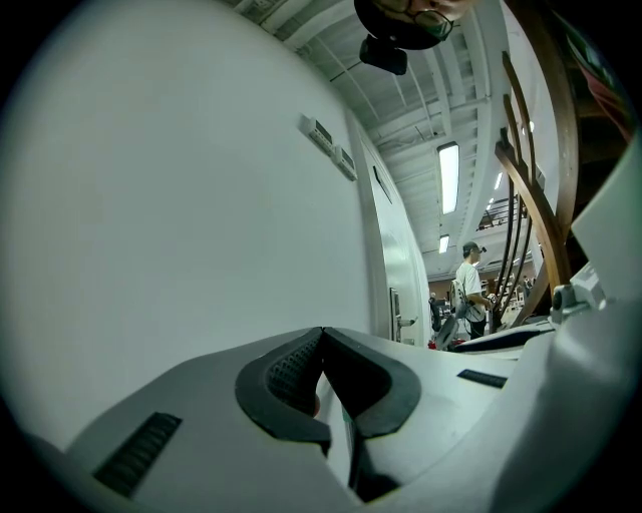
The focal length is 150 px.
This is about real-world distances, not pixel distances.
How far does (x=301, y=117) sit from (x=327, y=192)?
20.9 cm

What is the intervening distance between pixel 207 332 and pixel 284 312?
0.082m

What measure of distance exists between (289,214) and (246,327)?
146 millimetres

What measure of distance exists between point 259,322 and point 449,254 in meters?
5.741

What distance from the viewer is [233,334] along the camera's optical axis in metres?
0.114

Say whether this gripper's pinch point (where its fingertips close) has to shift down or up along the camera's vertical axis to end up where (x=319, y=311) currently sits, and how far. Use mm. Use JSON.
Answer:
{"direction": "down", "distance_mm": 27}

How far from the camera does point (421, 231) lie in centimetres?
329.8

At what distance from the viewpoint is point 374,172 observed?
0.811 meters

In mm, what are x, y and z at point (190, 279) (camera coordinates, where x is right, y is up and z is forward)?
(-106, -19, 98)

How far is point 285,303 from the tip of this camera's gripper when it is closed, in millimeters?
76

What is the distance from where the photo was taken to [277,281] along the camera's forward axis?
0.540ft

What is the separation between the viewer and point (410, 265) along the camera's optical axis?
1.154 meters

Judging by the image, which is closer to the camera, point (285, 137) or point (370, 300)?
point (285, 137)

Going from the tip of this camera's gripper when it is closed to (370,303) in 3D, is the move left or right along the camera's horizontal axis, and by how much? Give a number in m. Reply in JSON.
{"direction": "right", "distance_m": 0.109}

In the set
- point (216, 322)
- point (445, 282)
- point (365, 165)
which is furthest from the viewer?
point (445, 282)

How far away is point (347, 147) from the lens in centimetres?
50.2

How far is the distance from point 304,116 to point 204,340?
465 millimetres

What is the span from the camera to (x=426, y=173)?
5.709 feet

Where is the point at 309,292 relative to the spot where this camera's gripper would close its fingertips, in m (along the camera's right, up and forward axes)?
(-0.027, 0.003, 0.091)

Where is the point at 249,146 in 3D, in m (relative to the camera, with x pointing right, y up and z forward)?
(-0.098, 0.144, 0.164)

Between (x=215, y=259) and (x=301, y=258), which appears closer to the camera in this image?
(x=215, y=259)

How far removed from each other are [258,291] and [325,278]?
115mm

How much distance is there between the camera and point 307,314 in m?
0.189

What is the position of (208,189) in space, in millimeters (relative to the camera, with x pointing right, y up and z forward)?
(-111, 63, 119)

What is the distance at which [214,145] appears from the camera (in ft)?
0.412

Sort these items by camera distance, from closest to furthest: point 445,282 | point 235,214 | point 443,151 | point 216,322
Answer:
point 216,322 → point 235,214 → point 443,151 → point 445,282

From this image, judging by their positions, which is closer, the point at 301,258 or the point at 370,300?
the point at 301,258
